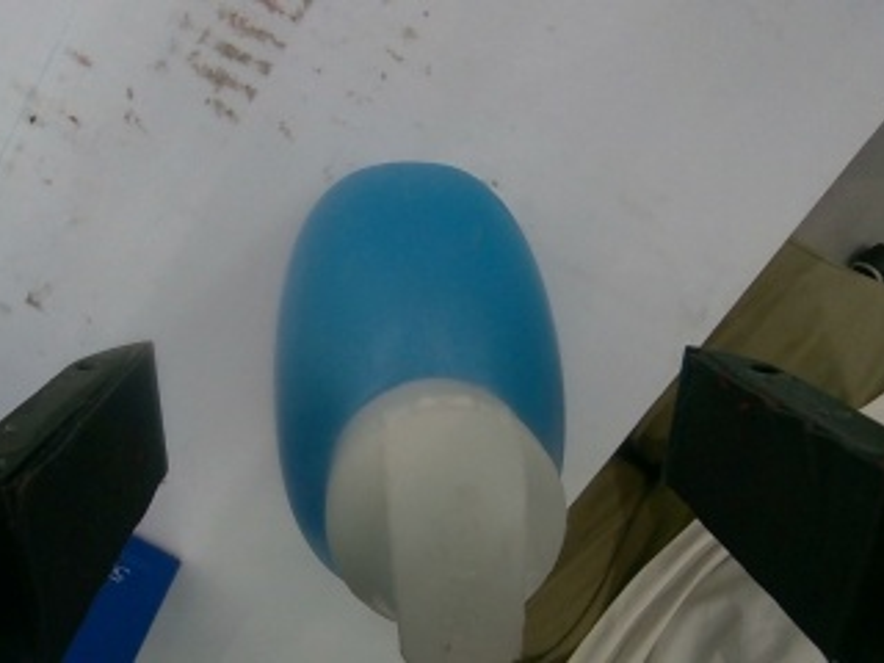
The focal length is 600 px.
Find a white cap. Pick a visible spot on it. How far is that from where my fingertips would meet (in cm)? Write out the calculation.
Where the fingertips would meet: at (405, 372), depth ≈ 11.4 cm
White cap: at (446, 501), depth ≈ 7.2 cm
Ahead = object depth - fingertip depth = 7.2 - 11.4 = -4.2 cm
Right of the fingertips ≈ 0.1 cm
Down from the fingertips ≈ 1.3 cm
Straight-line distance = √(ahead² + right² + down²) = √((-4.2)² + 0.1² + 1.3²) = 4.4 cm
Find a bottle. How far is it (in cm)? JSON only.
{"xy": [421, 407], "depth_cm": 8.1}
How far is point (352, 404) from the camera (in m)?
0.092
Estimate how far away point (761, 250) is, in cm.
25.8
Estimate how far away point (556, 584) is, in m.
0.374
